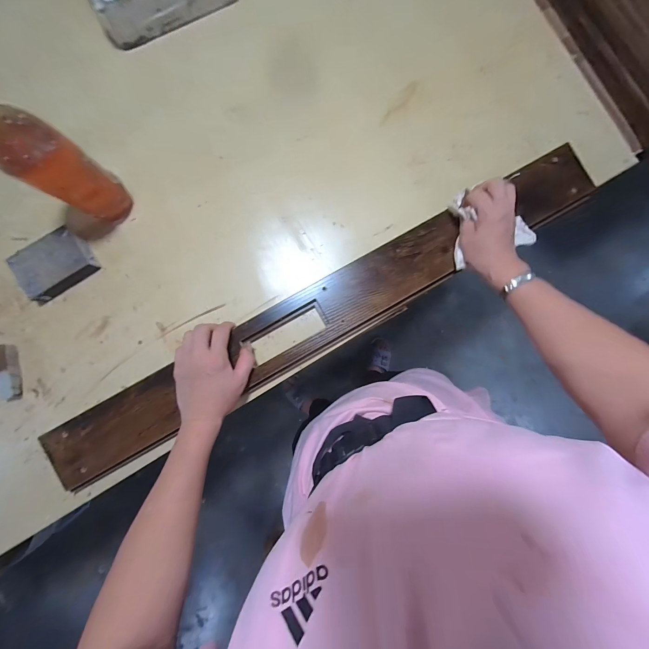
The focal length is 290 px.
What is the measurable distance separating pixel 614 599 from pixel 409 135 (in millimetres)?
549

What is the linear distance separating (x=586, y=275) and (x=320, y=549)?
212.6 centimetres

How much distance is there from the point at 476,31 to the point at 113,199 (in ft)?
2.071

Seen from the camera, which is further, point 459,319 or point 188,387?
point 459,319

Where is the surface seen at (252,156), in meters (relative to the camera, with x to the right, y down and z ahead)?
(-0.117, -0.272, 0.462)

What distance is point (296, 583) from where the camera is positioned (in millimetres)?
185

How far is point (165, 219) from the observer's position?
439mm

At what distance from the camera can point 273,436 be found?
1258 millimetres

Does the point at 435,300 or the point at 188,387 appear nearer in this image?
the point at 188,387

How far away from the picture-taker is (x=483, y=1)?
473 millimetres

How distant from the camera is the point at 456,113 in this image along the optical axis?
1.531 ft

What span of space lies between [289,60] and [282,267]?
0.326m

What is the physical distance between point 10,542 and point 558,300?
792 millimetres

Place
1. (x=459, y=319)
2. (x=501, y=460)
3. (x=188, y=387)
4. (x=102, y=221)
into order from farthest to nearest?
1. (x=459, y=319)
2. (x=102, y=221)
3. (x=188, y=387)
4. (x=501, y=460)

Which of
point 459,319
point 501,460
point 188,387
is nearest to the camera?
point 501,460

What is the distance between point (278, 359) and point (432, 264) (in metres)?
0.269

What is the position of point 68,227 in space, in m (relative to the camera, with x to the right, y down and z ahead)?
(-0.368, -0.140, 0.411)

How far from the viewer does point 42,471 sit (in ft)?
1.364

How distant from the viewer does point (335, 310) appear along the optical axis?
424mm

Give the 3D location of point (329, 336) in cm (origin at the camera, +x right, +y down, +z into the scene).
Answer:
(0.8, 1.8, 42.2)

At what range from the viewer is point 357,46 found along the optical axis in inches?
17.79

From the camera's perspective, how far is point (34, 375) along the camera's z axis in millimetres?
420

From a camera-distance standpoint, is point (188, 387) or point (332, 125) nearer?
point (188, 387)
